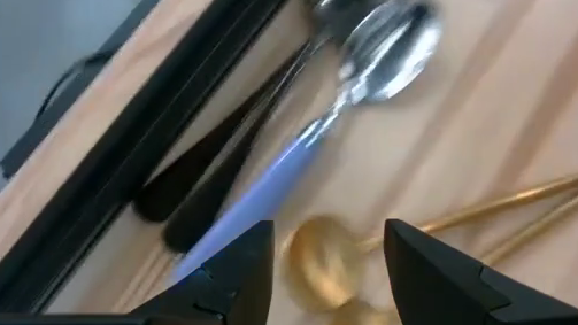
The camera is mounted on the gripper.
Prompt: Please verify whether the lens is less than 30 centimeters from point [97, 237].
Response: yes

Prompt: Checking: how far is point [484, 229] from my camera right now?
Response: 16.4 centimeters

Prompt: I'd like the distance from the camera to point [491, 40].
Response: 17.0 centimeters

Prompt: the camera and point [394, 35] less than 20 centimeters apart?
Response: yes

